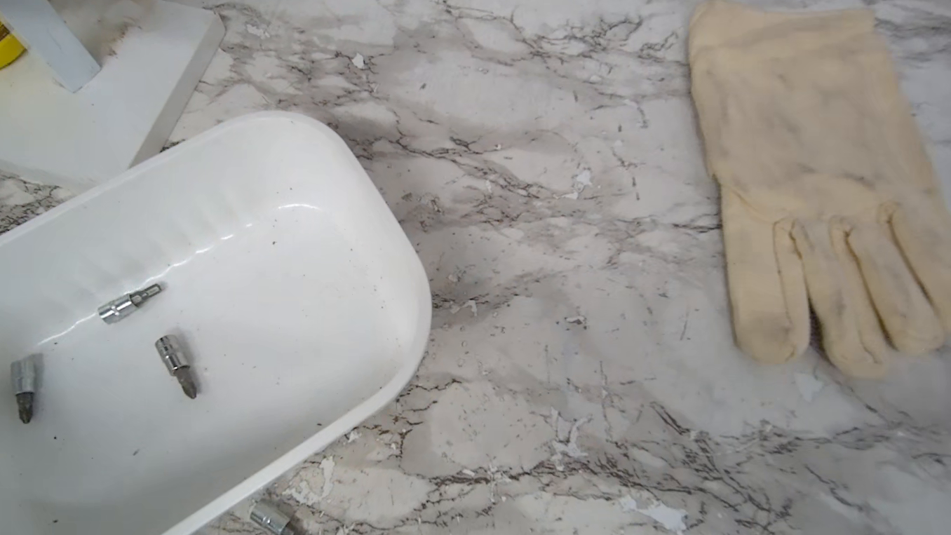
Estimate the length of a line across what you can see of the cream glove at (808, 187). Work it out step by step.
Real size ≈ 24.5 cm
Edge pixels: (727, 2), (886, 365)
Size in the image = √((886 − 727)² + (365 − 2)²) = 396 px
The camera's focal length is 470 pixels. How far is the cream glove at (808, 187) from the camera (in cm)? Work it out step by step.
Depth = focal length × real size / size in the image = 470 × 24.5 / 396 = 29.1 cm
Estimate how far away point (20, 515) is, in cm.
24.6
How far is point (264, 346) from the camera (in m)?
0.27
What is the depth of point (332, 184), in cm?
28.7
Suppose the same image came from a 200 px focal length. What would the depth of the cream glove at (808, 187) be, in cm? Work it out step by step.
Depth = focal length × real size / size in the image = 200 × 24.5 / 396 = 12.4 cm
